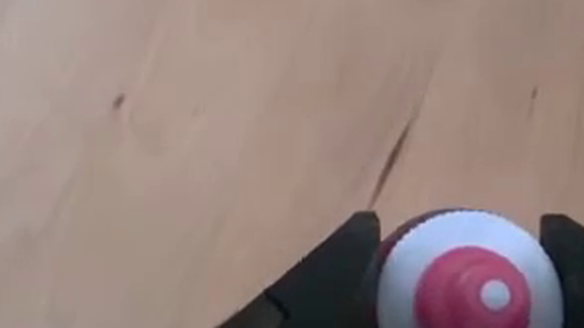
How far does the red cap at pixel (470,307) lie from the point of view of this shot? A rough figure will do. 8 centimeters.
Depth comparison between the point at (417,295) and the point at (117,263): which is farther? The point at (117,263).
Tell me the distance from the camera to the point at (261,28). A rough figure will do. 20 centimeters.
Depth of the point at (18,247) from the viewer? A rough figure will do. 18 centimeters.
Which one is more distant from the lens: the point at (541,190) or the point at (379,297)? The point at (541,190).
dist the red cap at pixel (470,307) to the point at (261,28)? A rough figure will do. 14 centimeters.
